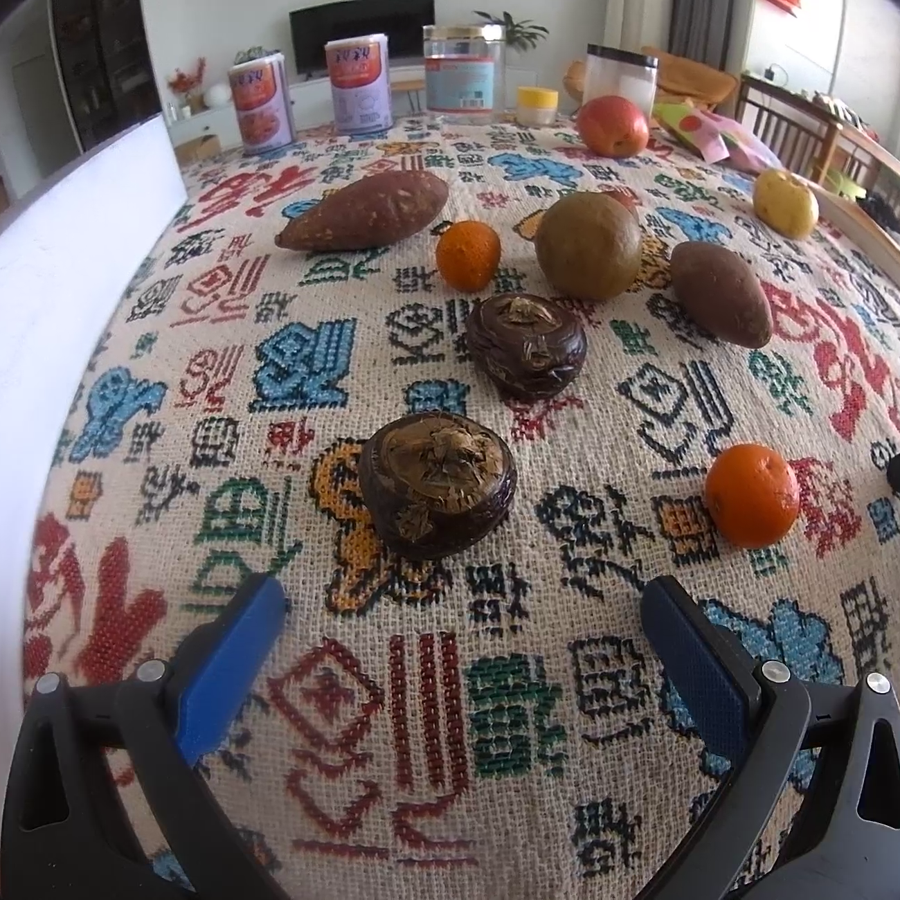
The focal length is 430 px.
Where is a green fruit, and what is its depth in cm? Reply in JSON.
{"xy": [587, 239], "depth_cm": 15.0}
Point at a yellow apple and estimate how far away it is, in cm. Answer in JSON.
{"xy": [786, 204], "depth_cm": 22.9}
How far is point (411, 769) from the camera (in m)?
0.09
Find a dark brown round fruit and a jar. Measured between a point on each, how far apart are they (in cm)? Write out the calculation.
Dark brown round fruit: at (437, 476), depth: about 10.5 cm
Jar: at (452, 92), depth: about 33.1 cm
Offset across the image: about 39.3 cm
Depth offset = 33.1 - 10.5 = 22.6 cm
Straight-line distance = sqrt(offset across the image^2 + depth offset^2) = sqrt(39.3^2 + 22.6^2) = 45.3 cm
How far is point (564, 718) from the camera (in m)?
0.09
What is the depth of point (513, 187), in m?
0.25
